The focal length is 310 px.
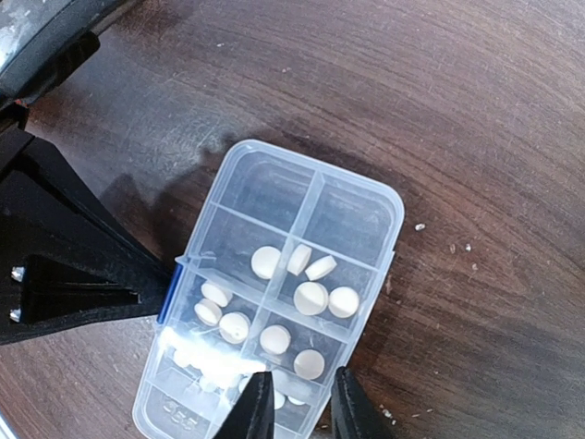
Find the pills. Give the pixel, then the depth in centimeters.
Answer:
[311,298], 10.4 centimeters

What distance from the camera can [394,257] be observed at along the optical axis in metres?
0.113

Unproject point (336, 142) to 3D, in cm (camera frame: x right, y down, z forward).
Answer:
(1.8, -3.1, 12.4)

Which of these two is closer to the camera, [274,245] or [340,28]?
[274,245]

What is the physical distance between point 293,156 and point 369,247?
0.041 meters

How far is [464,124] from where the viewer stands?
11.5cm

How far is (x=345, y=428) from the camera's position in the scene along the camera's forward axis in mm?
69

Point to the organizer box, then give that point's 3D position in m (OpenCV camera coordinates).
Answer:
(353, 214), at (0.021, -0.002, 0.108)

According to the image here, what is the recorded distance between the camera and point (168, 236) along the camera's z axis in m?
0.131

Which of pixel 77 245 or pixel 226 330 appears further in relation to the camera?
pixel 226 330

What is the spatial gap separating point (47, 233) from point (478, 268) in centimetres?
14.5

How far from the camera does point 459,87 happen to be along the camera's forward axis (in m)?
0.118

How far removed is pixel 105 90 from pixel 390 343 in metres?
0.200

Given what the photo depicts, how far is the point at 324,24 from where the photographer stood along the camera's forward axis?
134mm

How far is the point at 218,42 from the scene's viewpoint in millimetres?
144

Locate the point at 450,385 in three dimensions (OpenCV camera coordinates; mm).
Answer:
(62, 66, 100)

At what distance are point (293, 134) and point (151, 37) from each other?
4.64 inches

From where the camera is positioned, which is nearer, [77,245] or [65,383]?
[77,245]

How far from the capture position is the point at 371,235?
0.105 m
